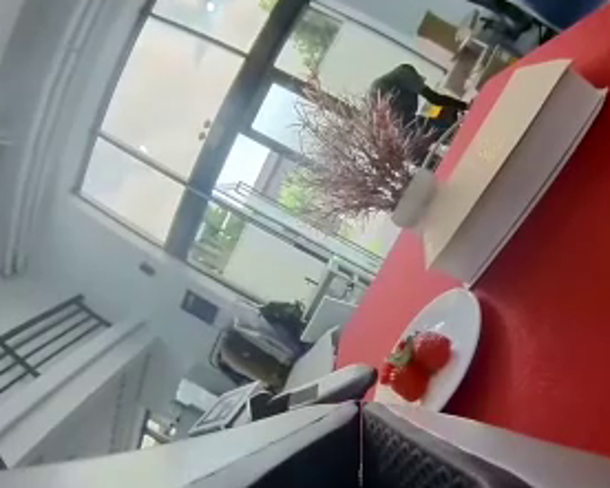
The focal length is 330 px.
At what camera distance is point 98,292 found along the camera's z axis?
4261 millimetres

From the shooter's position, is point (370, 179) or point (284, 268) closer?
point (370, 179)

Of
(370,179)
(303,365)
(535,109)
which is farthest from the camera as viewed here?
(303,365)

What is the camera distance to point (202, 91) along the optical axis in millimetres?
3758

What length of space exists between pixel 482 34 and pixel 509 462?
335.2 centimetres

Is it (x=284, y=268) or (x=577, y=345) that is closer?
(x=577, y=345)

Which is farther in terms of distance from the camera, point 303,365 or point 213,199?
point 213,199

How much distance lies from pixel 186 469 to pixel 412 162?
17.74 inches

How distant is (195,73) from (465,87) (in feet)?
9.945

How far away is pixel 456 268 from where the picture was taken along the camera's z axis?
0.967 feet

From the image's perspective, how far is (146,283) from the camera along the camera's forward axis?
13.546ft

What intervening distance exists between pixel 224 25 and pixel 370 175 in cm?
414.5

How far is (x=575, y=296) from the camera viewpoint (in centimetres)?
15.5

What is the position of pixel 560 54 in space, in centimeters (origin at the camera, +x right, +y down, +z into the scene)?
(31.6, -24.9, 31.3)

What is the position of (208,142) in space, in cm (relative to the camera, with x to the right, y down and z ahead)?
(-114.9, -118.6, 385.6)

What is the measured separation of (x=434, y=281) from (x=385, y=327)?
139 mm

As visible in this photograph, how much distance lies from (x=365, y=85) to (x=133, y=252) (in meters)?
3.440

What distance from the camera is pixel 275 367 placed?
3509 mm

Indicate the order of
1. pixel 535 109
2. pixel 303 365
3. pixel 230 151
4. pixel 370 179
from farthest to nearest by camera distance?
pixel 230 151 → pixel 303 365 → pixel 370 179 → pixel 535 109

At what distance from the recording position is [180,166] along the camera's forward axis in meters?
3.954

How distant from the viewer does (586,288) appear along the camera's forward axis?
148 mm

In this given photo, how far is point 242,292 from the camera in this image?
4101 millimetres

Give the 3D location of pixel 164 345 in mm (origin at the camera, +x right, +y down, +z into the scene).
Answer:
(-1862, 1314, 4230)
